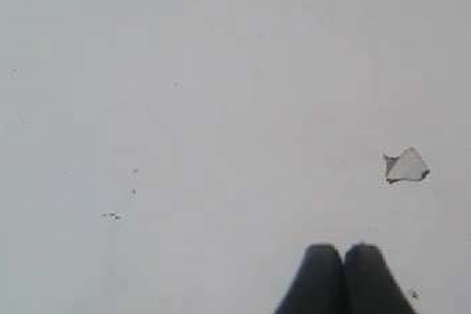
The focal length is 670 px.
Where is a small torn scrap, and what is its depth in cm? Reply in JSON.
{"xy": [406, 166], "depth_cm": 31.9}
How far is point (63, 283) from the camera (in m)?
0.290
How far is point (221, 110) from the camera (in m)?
0.362
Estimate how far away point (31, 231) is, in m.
0.313
